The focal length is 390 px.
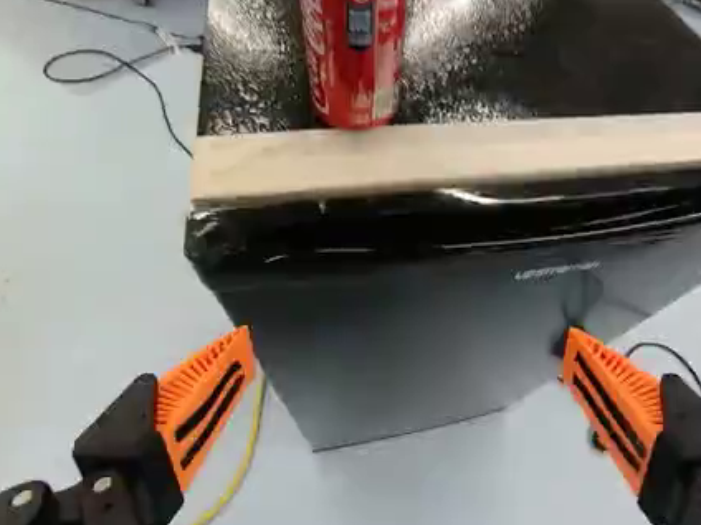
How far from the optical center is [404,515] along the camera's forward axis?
818 mm

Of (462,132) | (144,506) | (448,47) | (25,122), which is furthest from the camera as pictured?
(25,122)

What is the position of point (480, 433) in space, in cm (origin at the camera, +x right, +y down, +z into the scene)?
(30.5, 40.2, 89.9)

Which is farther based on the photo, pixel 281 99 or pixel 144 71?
pixel 144 71

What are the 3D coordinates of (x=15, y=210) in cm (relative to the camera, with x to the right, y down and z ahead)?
(-90.9, -14.4, 121.0)

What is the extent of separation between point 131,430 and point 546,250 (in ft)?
0.804

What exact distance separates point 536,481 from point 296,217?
3.027 ft

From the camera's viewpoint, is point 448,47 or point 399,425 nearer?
point 448,47

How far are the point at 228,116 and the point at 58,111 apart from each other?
1497 mm

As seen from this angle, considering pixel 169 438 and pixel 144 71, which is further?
pixel 144 71

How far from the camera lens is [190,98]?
4.909ft

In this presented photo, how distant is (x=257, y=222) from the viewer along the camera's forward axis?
0.239 meters

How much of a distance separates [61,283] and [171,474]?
1164 mm

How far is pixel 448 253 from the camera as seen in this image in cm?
24.8

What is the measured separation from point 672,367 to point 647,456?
3.988ft

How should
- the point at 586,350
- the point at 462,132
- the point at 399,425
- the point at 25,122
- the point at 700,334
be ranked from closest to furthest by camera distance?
the point at 586,350, the point at 462,132, the point at 399,425, the point at 700,334, the point at 25,122

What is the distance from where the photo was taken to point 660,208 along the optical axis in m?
0.257

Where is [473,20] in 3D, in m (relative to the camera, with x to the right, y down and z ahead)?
(0.115, -0.227, 0.352)

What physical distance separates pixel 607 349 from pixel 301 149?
8.14 inches

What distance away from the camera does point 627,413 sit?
119 millimetres

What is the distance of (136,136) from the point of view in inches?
54.22

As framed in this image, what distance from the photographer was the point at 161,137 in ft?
4.517

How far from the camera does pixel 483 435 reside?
897 millimetres
